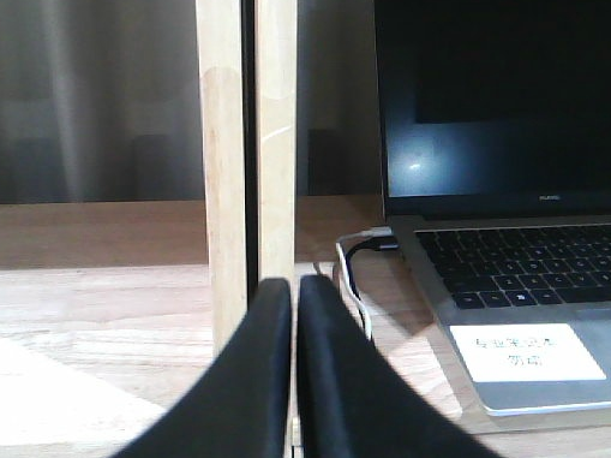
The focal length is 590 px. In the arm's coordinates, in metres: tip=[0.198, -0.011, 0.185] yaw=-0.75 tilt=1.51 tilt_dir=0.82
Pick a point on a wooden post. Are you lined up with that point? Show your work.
Wooden post: pixel (276, 87)
Going straight down, the gripper lands at: (292, 316)
Error right in the picture ~ -0.004 m
Error up in the picture ~ 0.155 m
Picture right, in the arm's axes = (cos(yaw), sin(yaw)) = (cos(-0.75), sin(-0.75)) = (0.732, -0.682)
Picture up, in the arm's axes = (-sin(yaw), cos(yaw)) = (0.682, 0.732)
Move = error right * picture right + error up * picture up = -0.004 * (0.732, -0.682) + 0.155 * (0.682, 0.732) = (0.103, 0.116) m
Goal = tip + move = (0.198, -0.011) + (0.103, 0.116) = (0.301, 0.105) m
Length of the move = sqrt(0.103**2 + 0.116**2) = 0.155 m
Lined up (within 0.02 m)? 0.155 >= 0.02, so no
